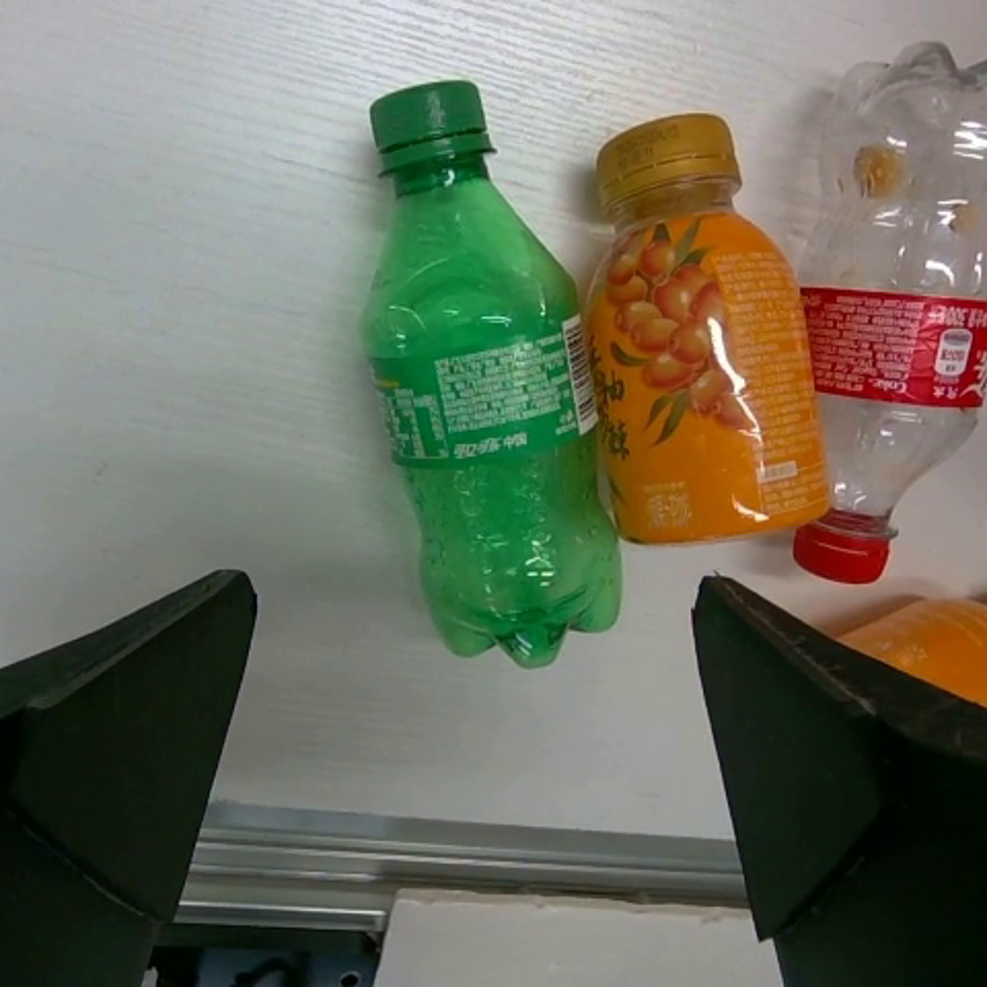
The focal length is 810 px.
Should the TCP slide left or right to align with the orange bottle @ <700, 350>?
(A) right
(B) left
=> A
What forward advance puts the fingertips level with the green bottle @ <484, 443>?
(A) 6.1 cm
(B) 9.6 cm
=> A
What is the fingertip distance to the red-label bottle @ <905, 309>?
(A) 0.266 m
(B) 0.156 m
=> B
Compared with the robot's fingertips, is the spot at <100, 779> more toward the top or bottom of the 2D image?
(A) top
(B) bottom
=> B
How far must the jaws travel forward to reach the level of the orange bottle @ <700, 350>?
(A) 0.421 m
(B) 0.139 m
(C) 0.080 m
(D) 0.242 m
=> C
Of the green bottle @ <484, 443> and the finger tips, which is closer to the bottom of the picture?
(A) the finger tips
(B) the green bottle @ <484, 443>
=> A
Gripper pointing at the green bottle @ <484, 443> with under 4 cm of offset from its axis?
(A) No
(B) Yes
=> B
